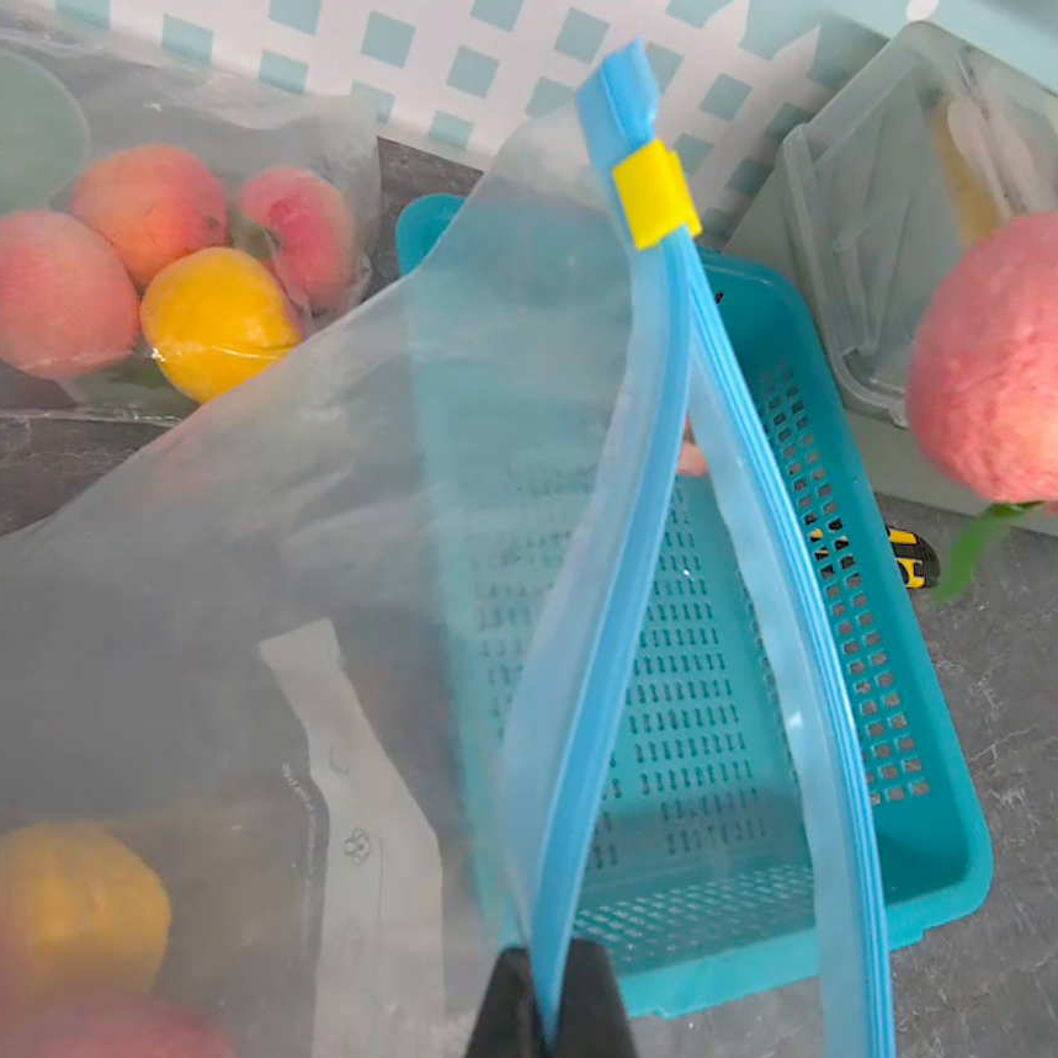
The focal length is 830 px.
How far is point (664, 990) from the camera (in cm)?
30.2
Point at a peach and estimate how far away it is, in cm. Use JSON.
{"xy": [147, 200], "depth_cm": 39.8}
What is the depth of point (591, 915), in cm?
38.4
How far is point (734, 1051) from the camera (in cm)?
41.0
